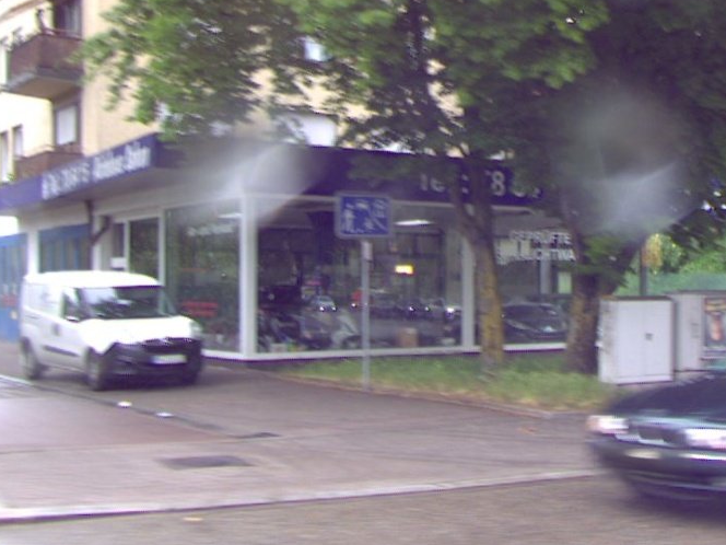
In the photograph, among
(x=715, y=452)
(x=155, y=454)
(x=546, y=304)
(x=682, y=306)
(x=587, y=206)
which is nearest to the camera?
(x=715, y=452)

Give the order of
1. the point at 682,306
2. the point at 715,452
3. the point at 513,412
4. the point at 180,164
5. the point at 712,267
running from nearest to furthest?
the point at 715,452 → the point at 513,412 → the point at 682,306 → the point at 180,164 → the point at 712,267

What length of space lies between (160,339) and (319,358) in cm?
267

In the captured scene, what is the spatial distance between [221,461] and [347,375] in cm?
759

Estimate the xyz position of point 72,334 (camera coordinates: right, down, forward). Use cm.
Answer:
(-471, 98, 1794)

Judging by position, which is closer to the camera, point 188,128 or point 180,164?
point 188,128

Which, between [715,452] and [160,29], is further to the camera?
[160,29]

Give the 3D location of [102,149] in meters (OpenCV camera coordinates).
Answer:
(-5.08, -2.32, 21.59)

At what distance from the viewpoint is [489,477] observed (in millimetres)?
9229

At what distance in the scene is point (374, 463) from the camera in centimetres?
964

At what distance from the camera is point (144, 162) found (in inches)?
785

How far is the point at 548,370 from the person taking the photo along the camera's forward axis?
47.5 feet

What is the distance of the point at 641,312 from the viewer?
14.9 m

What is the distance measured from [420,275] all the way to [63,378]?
20.9 m

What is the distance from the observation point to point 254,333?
66.9ft

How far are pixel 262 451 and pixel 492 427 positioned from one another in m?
2.99

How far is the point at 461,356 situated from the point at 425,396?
4465mm

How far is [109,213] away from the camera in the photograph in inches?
1052

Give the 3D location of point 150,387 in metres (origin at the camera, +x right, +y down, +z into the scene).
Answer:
(-3.13, 1.65, 16.22)

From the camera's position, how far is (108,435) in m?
10.8

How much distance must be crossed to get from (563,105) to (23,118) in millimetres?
21215

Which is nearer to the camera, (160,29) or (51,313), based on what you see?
(160,29)

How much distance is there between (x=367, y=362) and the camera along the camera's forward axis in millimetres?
17205
